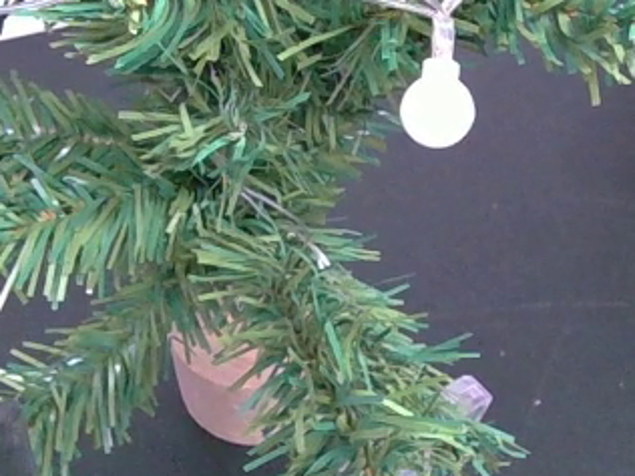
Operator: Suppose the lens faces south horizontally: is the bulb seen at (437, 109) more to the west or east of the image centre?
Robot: west
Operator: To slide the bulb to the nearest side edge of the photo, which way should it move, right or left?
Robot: right
